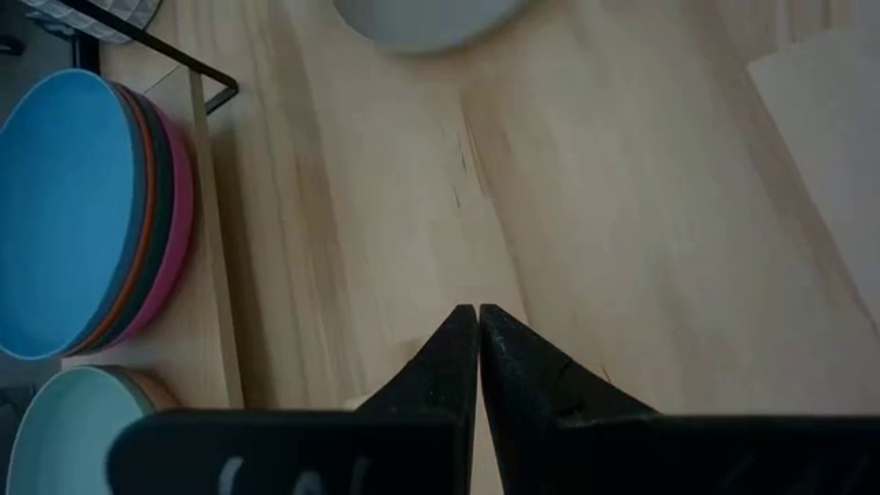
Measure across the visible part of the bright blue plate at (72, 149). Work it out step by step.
Real size ≈ 18.1 cm
Edge pixels: (72, 70), (72, 345)
Size in pixels = 345 − 70 = 275 px
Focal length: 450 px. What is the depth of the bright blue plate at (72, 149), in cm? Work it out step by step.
Depth = focal length × real size / size in pixels = 450 × 18.1 / 275 = 29.6 cm
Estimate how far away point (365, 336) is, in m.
0.279
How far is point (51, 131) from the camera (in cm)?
32.5
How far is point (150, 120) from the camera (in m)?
0.278
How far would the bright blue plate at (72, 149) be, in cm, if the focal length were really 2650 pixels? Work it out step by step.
Depth = focal length × real size / size in pixels = 2650 × 18.1 / 275 = 174.4 cm
